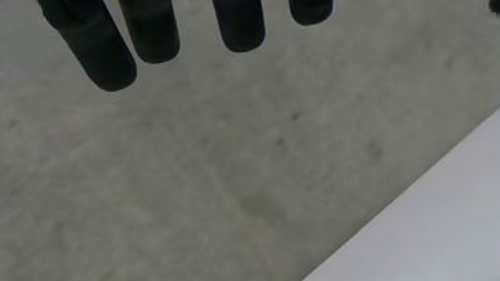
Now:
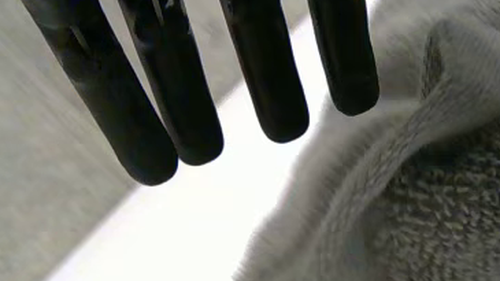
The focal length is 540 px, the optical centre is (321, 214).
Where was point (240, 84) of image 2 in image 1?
[392, 203]
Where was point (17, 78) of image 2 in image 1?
[202, 182]
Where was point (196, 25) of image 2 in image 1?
[360, 146]
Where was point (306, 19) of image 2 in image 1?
[459, 147]
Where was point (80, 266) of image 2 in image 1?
out of view
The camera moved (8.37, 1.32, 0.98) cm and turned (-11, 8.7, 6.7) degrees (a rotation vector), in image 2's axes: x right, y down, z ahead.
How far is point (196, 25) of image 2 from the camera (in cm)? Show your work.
Same point in image 1: (360, 146)
Lens distortion: small
Corrected for the turn = (360, 146) rotated by (11, -8.7, -6.7) degrees = (263, 37)
Parallax in x = 263 - 196 = 67 px
Pixels from centre = 263 - 321 = -58 px
Depth = (focal length * move right - pixels from centre * move ahead) / parallax = (540 * 8.37 - (-58) * 0.98) / 67 = (4519.8 - (-56.84)) / 67 = 4576.64 / 67 = 68.3 cm
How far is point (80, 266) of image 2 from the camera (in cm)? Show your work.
Same point in image 1: out of view, so can't triangulate
Estimated depth ≈ 54.2 cm
